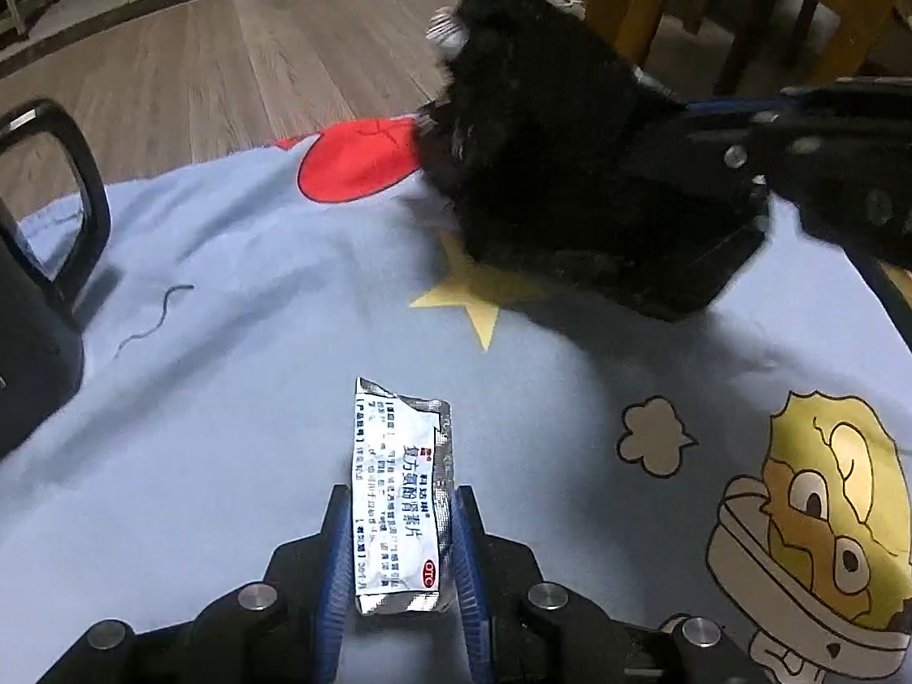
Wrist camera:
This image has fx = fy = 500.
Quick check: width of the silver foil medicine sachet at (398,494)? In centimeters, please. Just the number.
2.5
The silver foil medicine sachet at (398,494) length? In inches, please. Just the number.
2.1
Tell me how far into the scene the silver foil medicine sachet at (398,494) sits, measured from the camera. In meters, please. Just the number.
0.116
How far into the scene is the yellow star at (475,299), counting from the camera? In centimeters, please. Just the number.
18.9
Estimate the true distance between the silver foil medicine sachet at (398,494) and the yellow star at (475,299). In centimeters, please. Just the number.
9.8
